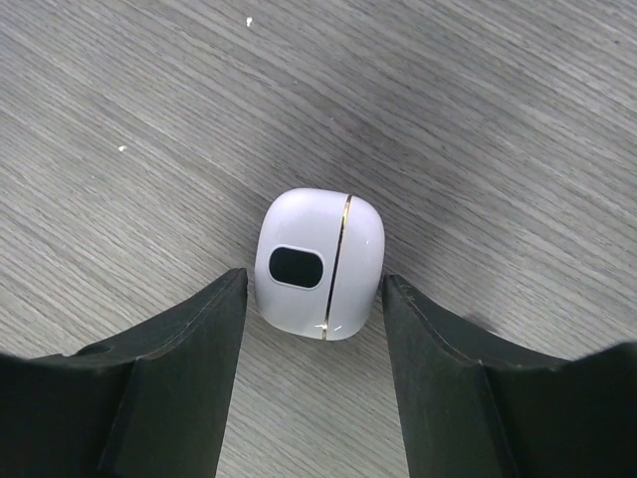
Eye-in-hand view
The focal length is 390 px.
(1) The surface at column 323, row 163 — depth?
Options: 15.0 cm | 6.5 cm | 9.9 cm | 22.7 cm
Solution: 15.0 cm
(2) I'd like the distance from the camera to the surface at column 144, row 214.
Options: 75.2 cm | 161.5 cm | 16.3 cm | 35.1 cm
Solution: 16.3 cm
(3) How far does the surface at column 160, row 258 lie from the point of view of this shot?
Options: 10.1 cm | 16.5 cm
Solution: 16.5 cm
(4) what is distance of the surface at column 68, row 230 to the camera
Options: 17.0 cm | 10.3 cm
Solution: 17.0 cm
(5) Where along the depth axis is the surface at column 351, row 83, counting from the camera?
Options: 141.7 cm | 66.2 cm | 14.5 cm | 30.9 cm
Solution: 14.5 cm
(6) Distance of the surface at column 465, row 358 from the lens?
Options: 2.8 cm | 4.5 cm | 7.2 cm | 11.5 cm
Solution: 7.2 cm
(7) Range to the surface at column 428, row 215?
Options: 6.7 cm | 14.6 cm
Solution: 14.6 cm
